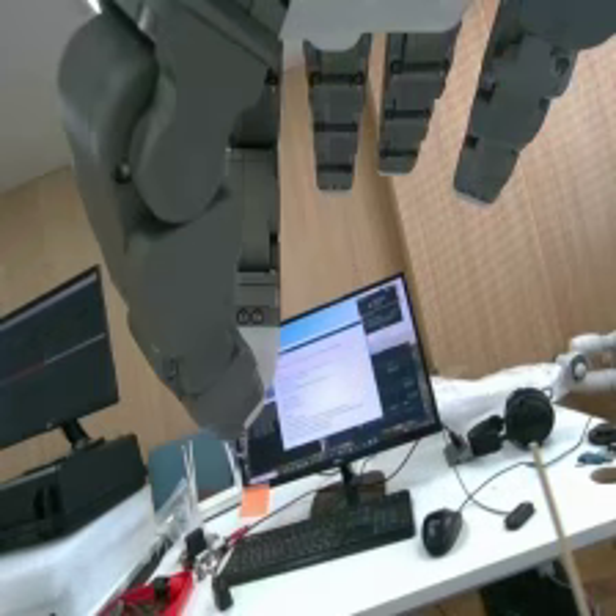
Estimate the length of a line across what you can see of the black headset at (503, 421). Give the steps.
Real span ≈ 18.5 cm
Endpoints: (474, 427), (552, 412)
Span in pixels = √((552 - 474)² + (427 - 412)²) = 79 px
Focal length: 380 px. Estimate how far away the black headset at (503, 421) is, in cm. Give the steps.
Distance = focal length × real span / span in pixels = 380 × 18.5 / 79 = 89.0 cm
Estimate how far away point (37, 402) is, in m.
1.178
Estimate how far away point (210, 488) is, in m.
2.354
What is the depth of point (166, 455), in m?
2.437
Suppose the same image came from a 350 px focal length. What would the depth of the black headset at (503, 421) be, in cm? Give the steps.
Distance = focal length × real span / span in pixels = 350 × 18.5 / 79 = 82.0 cm
